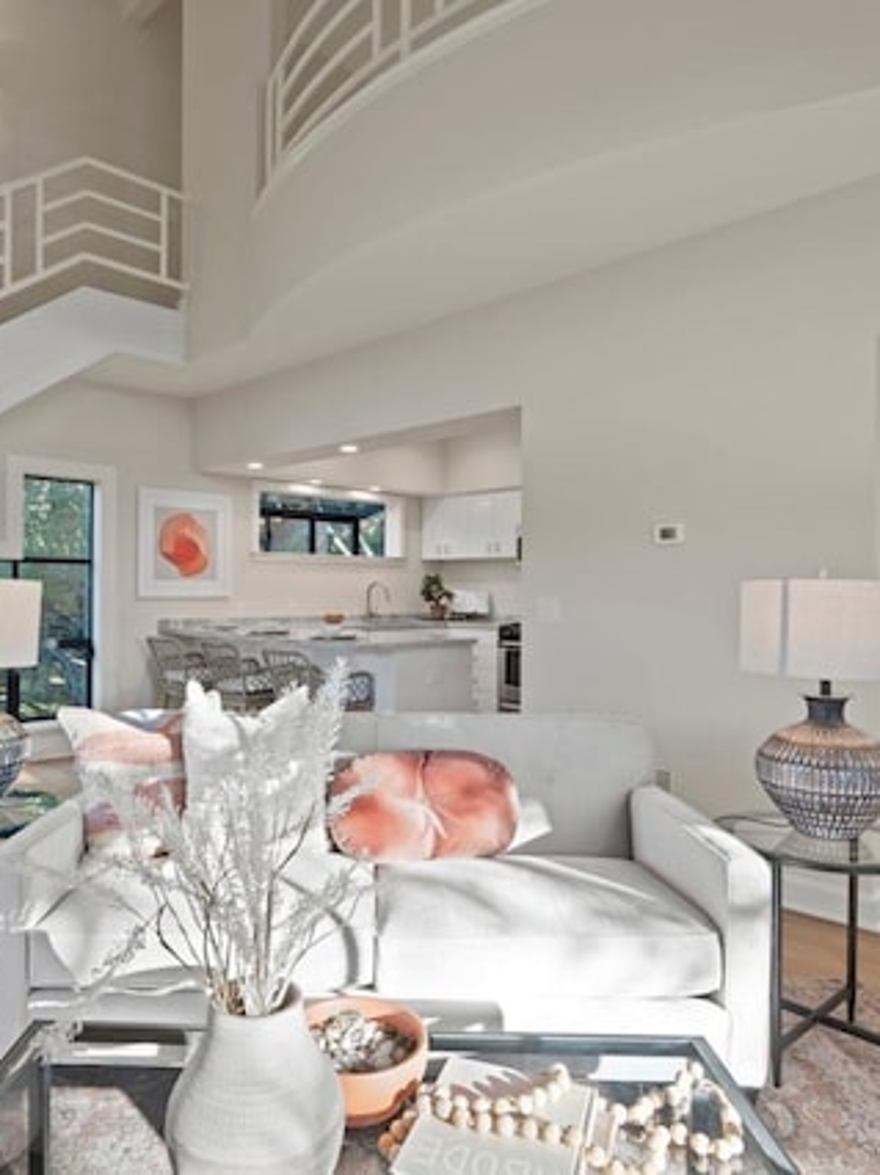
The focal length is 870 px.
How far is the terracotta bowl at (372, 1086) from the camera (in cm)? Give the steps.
Edges: (364, 995), (364, 1128)
True size ≈ 21.0 cm
Size in the image = 1128 - 995 = 133 px
Depth = focal length * true size / size in the image = 870 * 21.0 / 133 = 137.4 cm
